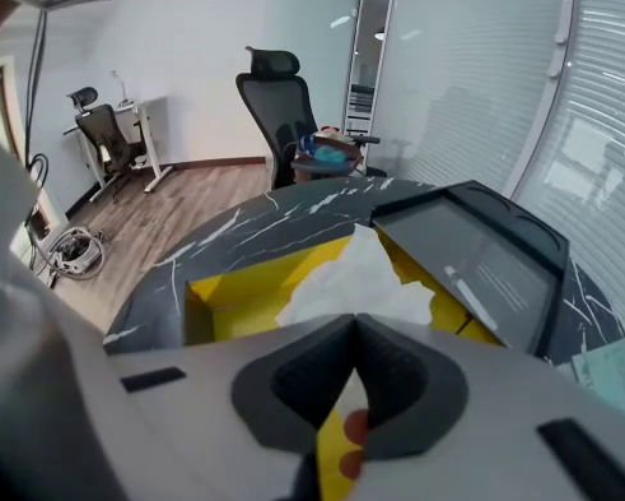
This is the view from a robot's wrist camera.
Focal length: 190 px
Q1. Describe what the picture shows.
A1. A gripper reaches over a dark, white-veined table holding a yellow-lined box with crumpled white material in it, in an office with mesh chairs, a desk and glass walls with blinds.

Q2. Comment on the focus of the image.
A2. Somewhat soft, with a blurry foreground

Q3. When you look at this photo, can you tell me which of the two, the spot at pixel 225,151 or the yellow box located at 231,286, is positioned farther away from the camera that took it?
A3. The spot at pixel 225,151.

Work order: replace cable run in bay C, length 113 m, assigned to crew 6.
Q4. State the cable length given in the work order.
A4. 113 m

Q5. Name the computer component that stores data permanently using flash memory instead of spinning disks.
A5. Solid-state drive (SSD)

Q6. What is the distance between the camera and the spot at pixel 466,275? (Unit: cm) Roughly is fine.
A6. 15cm.

Q7. Tell me the distance between the spot at pixel 399,111 and the spot at pixel 466,275. (Unit: cm) Roughly is fine.
A7. 106cm.

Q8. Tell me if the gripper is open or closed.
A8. Closed, with the tips together

